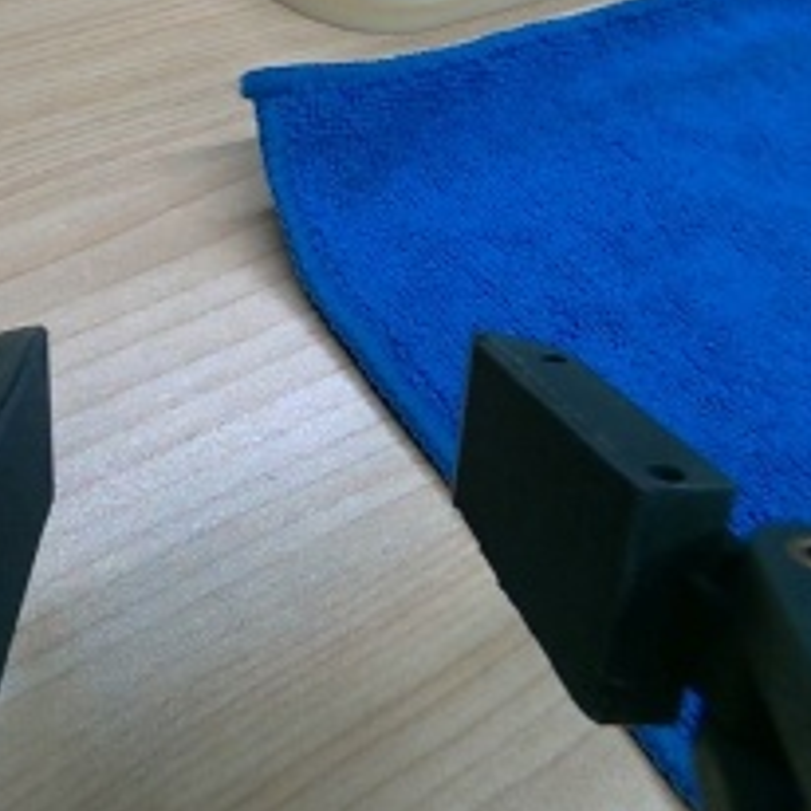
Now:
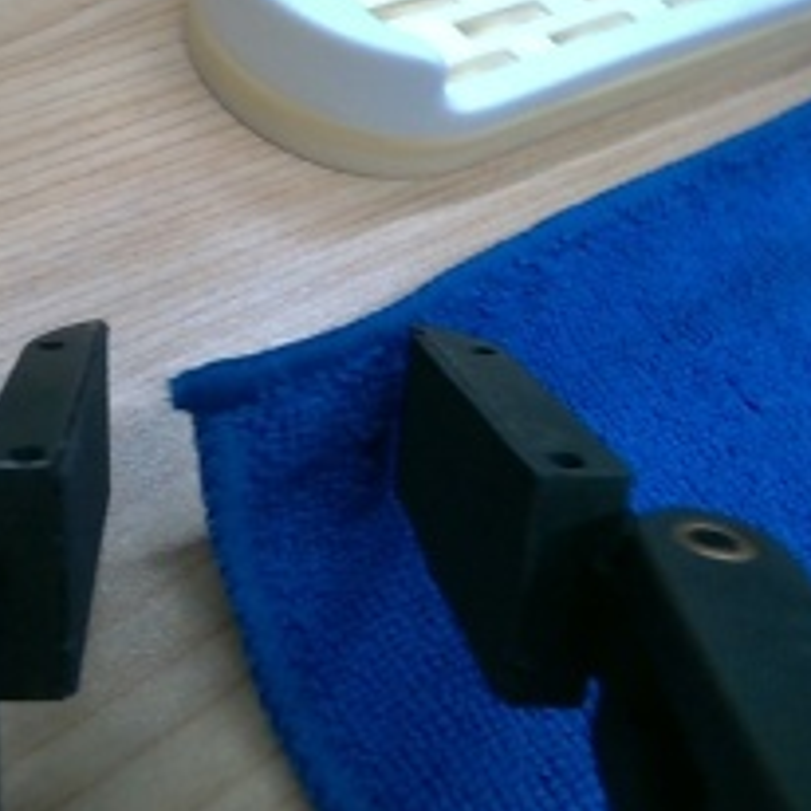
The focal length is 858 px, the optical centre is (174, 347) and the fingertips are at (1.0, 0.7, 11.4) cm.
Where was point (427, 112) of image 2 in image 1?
out of view
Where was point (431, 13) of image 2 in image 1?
out of view
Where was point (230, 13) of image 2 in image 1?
out of view
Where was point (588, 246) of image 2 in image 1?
[516, 55]
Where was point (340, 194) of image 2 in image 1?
[346, 42]
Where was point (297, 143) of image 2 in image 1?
[312, 8]
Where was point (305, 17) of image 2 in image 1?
out of view
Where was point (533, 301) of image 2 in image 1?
[477, 86]
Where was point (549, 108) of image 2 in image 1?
out of view
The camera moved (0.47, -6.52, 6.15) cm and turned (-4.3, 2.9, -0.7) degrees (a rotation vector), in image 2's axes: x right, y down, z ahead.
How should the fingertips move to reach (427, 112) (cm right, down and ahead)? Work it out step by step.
In image 1: out of view, so can't triangulate
Depth by eye ≈ 13.6 cm
Right of the camera = (x - centre x) · depth / focal length = (427 - 174) · 13.6 / 858 = 4.0 cm
Down from the camera = (y - centre y) · depth / focal length = (112 - 347) · 13.6 / 858 = -3.7 cm
From the fingertips = (right, down, depth) - fingertips = (4.0, -3.7, 13.6) - (1.0, 0.7, 11.4) = (3.0, -4.4, 2.2) cm
Between the fingers? no
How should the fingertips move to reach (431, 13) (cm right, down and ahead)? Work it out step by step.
In image 1: out of view, so can't triangulate
Depth by eye ≈ 15.5 cm
Right of the camera = (x - centre x) · depth / focal length = (431 - 174) · 15.5 / 858 = 4.6 cm
Down from the camera = (y - centre y) · depth / focal length = (13 - 347) · 15.5 / 858 = -6.0 cm
From the fingertips = (right, down, depth) - fingertips = (4.6, -6.0, 15.5) - (1.0, 0.7, 11.4) = (3.6, -6.7, 4.1) cm
Between the fingers? no
